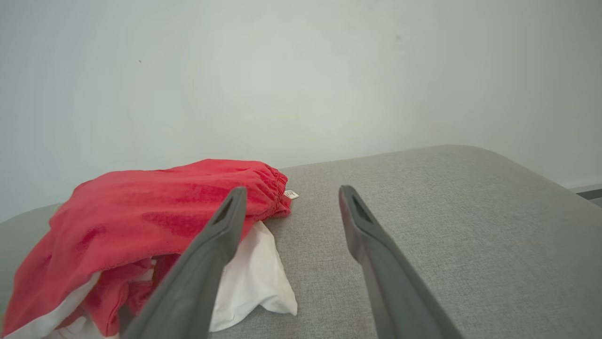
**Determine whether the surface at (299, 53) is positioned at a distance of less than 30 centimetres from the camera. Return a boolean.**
False

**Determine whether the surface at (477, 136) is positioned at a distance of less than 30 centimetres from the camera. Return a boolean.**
False

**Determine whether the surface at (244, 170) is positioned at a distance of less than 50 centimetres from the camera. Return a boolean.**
True

